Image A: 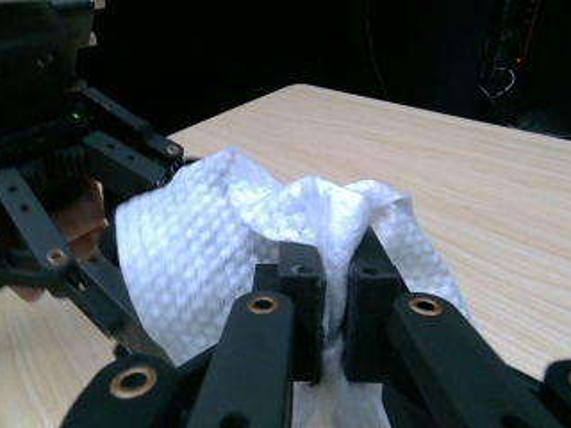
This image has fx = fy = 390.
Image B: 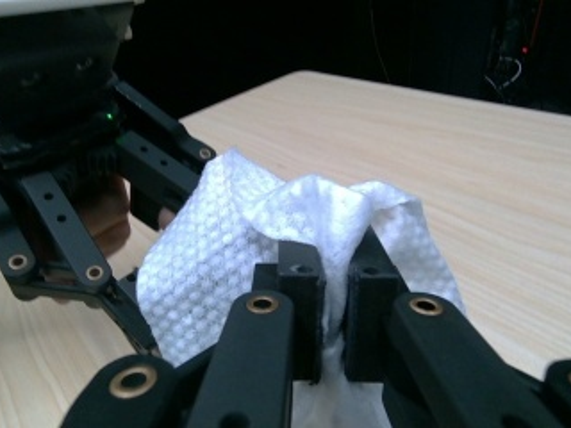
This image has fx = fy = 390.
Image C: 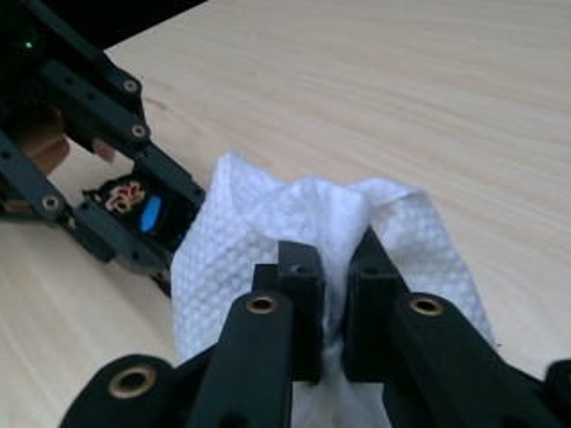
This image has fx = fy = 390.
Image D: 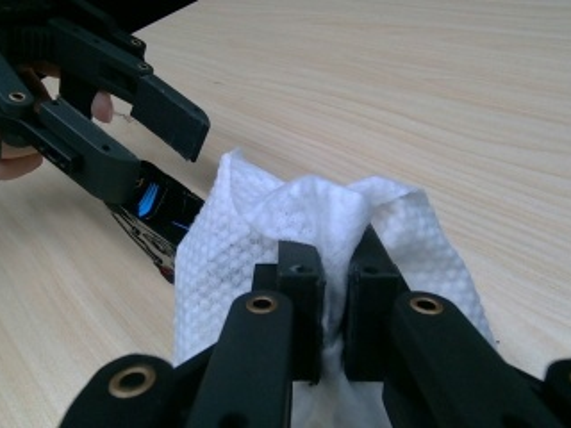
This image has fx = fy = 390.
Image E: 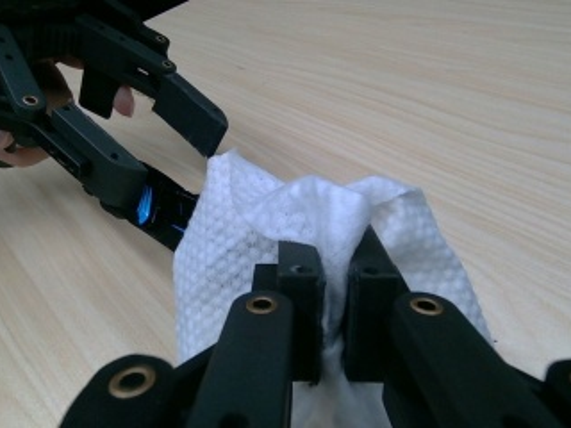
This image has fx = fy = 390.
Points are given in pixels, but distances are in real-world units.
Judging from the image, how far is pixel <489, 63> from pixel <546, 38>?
Around 60 mm.
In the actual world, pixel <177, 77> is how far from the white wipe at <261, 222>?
Around 128 mm.
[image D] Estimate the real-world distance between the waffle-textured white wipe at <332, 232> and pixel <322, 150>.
Around 179 mm.
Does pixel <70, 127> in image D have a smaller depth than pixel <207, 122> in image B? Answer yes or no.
Yes.
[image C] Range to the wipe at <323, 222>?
Around 91 mm.
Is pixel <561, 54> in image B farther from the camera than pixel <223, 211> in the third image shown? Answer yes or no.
Yes.
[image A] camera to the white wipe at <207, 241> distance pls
Around 96 mm.
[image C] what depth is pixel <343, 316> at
Around 85 mm.
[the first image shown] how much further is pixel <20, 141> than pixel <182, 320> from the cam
Around 49 mm.
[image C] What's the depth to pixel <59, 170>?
Around 300 mm.
